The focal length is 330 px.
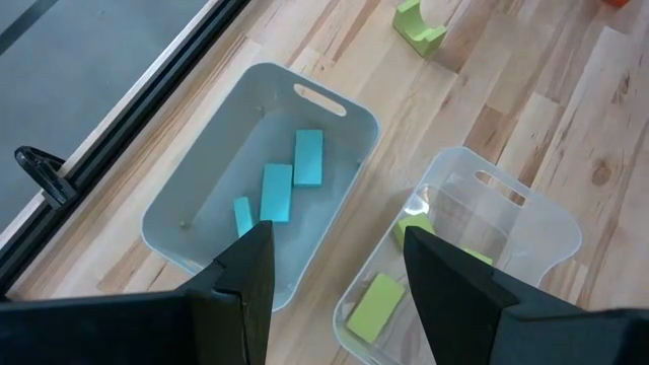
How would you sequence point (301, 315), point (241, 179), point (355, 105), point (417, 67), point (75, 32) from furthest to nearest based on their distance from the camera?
point (75, 32), point (417, 67), point (241, 179), point (301, 315), point (355, 105)

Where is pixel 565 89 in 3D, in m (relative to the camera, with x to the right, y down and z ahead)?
(0.296, -0.119, 0.403)

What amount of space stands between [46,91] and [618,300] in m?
1.812

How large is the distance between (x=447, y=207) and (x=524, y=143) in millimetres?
126

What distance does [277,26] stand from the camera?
411mm

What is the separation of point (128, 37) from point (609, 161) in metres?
1.670

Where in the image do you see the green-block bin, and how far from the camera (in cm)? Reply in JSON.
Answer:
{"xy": [507, 219], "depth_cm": 35.3}

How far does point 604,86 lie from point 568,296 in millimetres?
266

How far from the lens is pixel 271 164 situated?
34.5 cm

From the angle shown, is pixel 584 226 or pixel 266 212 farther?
pixel 584 226

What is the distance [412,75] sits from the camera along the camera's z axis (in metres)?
0.400

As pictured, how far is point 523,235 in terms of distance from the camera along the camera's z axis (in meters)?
0.348

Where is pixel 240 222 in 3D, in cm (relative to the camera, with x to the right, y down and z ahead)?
(-8.2, 3.5, 31.4)

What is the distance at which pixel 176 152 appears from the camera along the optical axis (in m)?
0.363

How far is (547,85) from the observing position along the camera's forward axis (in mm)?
403

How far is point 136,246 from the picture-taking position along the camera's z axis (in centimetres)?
33.5

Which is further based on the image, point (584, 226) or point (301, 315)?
point (584, 226)

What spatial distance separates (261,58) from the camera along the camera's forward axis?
0.398m
